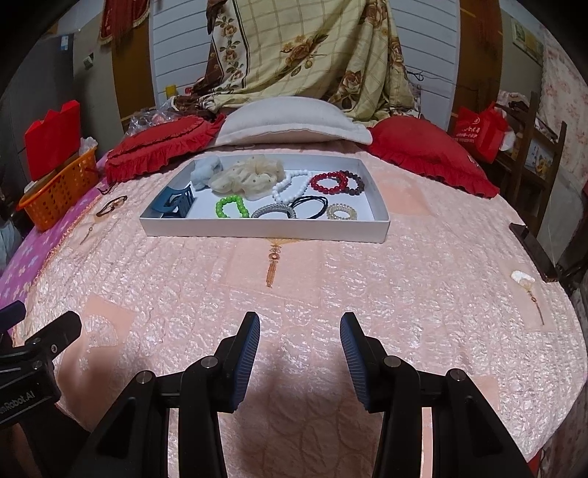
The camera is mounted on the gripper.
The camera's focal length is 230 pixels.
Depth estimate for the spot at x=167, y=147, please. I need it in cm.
42
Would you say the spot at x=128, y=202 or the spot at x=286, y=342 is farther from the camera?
spot at x=128, y=202
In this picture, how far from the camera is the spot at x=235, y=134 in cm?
48
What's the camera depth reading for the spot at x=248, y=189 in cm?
33
